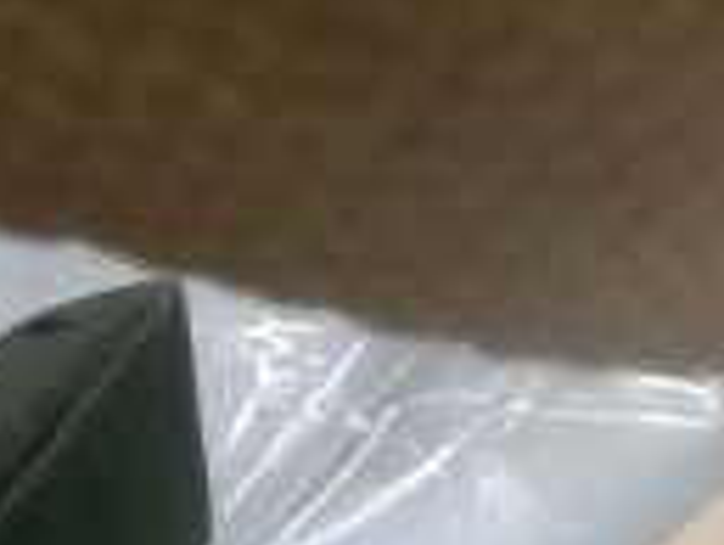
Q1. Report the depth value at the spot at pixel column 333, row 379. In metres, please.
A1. Roughly 0.172 m from the viewpoint.

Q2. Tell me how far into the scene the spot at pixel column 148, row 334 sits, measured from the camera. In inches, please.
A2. Maybe 3.5 in.

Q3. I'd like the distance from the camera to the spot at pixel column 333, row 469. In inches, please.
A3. Estimated at 6.5 in.

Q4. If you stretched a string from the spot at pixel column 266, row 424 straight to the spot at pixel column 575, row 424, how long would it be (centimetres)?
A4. ~4.1 cm

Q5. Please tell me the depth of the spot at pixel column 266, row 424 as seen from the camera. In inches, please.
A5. Close to 6.6 in.

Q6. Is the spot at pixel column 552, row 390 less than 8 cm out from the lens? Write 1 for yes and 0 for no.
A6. 0

